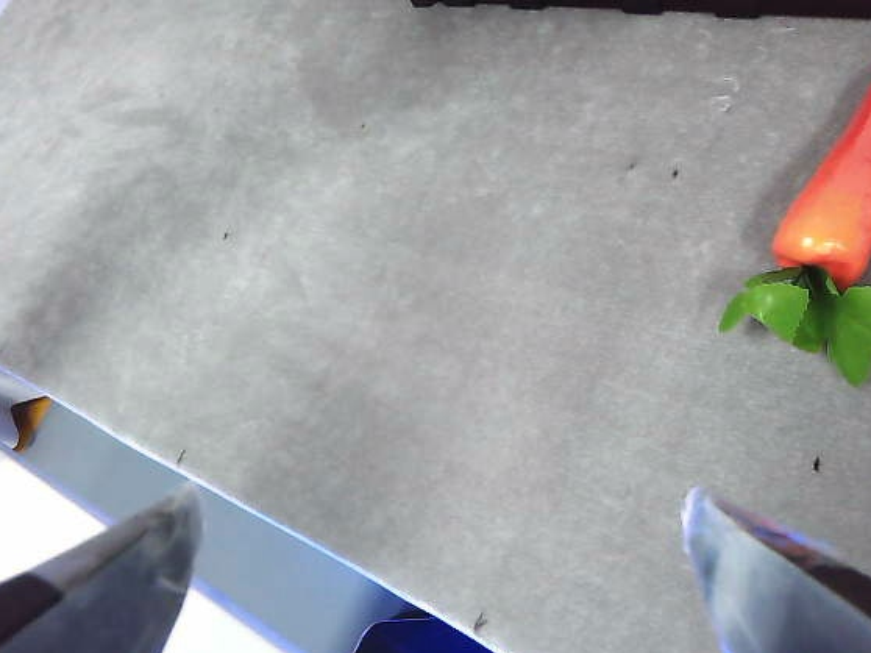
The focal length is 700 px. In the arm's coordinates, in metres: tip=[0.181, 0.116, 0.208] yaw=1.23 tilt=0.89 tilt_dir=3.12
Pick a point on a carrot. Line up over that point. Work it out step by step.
Carrot: pixel (831, 227)
Spot straight below the gripper: (613, 629)
Error right in the image ≈ 0.110 m
Error up in the image ≈ 0.148 m
Image right, in the arm's axes = (cos(yaw), sin(yaw)) = (cos(1.23), sin(1.23)) = (0.334, 0.942)
Image up, in the arm's axes = (-sin(yaw), cos(yaw)) = (-0.942, 0.334)
Move = error right × image right + error up × image up = 0.110 × (0.334, 0.942) + 0.148 × (-0.942, 0.334) = (-0.103, 0.153) m
New position = tip + move = (0.181, 0.116) + (-0.103, 0.153) = (0.078, 0.269) m
Length of the move = √((-0.103)² + 0.153²) = 0.184 m
Lined up already (within 0.02 m)? 0.184 ≥ 0.02, so no
